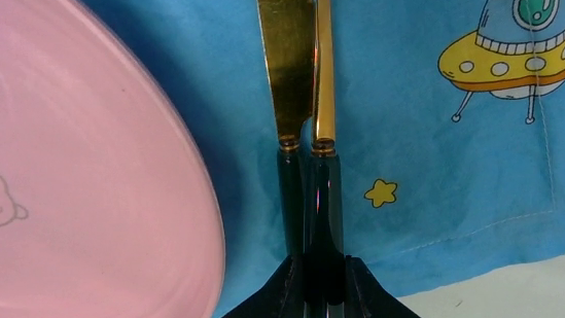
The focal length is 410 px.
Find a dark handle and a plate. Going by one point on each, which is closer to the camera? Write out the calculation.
Dark handle: at (323, 221), depth ≈ 13.3 cm
Plate: at (111, 235), depth ≈ 16.0 cm
Depths: 13.3 < 16.0
Closer to the camera: dark handle
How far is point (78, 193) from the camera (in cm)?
14.9
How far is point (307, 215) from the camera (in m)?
0.136
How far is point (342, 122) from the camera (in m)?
0.138
